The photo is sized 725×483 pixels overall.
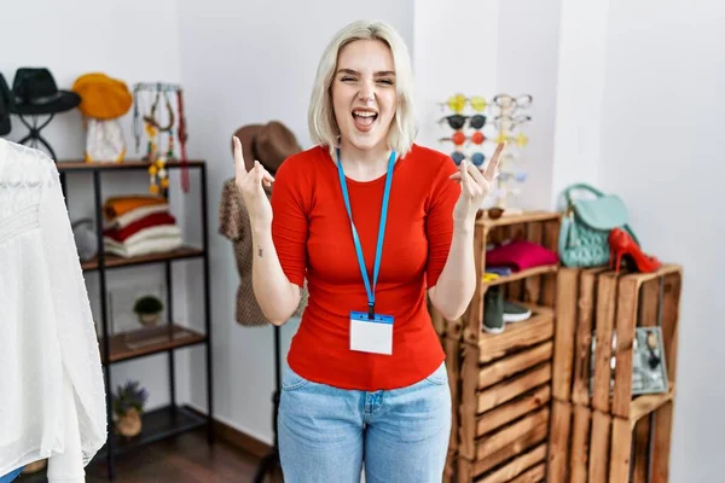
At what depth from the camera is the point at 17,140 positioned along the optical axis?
2.80 meters

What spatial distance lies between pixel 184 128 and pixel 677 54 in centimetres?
199

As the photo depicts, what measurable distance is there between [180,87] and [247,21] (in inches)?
17.5

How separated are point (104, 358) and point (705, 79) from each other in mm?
2491

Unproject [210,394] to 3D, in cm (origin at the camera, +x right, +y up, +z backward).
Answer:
(-71, -72, -323)

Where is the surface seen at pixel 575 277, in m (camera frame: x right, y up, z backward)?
(0.74, -0.12, -2.39)

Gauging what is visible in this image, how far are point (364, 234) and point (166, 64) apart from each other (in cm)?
218

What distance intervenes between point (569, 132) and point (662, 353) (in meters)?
0.86

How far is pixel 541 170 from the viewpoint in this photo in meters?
2.55

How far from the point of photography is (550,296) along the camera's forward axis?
252cm

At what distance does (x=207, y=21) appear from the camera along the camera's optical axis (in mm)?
3096

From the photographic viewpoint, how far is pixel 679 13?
239 cm

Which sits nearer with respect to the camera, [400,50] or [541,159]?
[400,50]

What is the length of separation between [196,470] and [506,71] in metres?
2.11

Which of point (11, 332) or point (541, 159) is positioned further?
point (541, 159)

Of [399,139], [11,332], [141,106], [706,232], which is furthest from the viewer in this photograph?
[141,106]

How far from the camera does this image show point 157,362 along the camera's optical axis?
3.45m

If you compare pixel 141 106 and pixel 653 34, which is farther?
pixel 141 106

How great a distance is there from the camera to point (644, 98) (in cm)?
251

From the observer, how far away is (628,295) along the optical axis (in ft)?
7.45

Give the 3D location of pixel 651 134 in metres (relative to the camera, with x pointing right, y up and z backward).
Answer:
(1.05, 0.39, -2.50)

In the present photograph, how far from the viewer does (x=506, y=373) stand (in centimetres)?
230

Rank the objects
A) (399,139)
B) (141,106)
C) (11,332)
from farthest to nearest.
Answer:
(141,106), (399,139), (11,332)
